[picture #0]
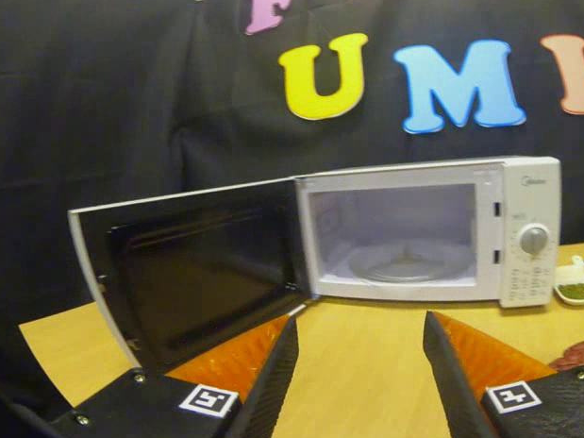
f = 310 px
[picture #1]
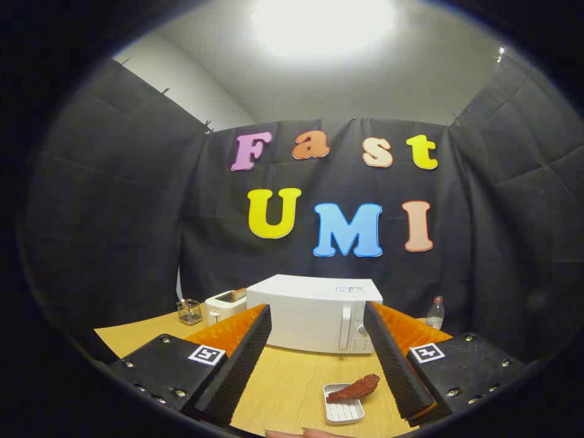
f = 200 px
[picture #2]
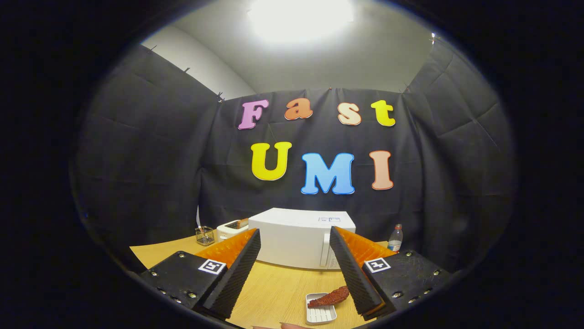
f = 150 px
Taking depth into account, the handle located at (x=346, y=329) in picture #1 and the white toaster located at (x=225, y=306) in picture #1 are 38 centimetres apart.
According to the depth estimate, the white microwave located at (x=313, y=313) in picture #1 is 48 centimetres from the camera.
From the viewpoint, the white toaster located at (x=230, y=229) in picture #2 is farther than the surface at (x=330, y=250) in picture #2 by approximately 12 centimetres.
